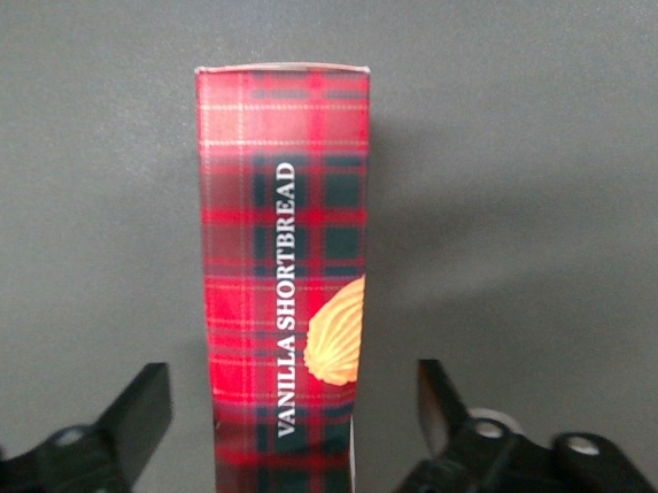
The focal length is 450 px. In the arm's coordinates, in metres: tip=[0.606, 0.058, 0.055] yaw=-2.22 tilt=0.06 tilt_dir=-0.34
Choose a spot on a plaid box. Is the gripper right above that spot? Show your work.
Plaid box: at (270, 118)
Where the gripper would land: (290, 365)
Gap right in the picture ≈ 0.001 m
Gap up in the picture ≈ 0.083 m
Picture right, in the arm's axes = (cos(yaw), sin(yaw)) = (cos(-2.22), sin(-2.22)) = (-0.605, -0.797)
Picture up, in the arm's axes = (-sin(yaw), cos(yaw)) = (0.797, -0.605)
Move = gap right × picture right + gap up × picture up = 0.001 × (-0.605, -0.797) + 0.083 × (0.797, -0.605) = (0.066, -0.051) m
Goal = tip + move = (0.606, 0.058) + (0.066, -0.051) = (0.672, 0.007) m
Length of the move = √(0.066² + (-0.051)²) = 0.083 m
Lined up (within 0.02 m)? 0.083 ≥ 0.02, so no
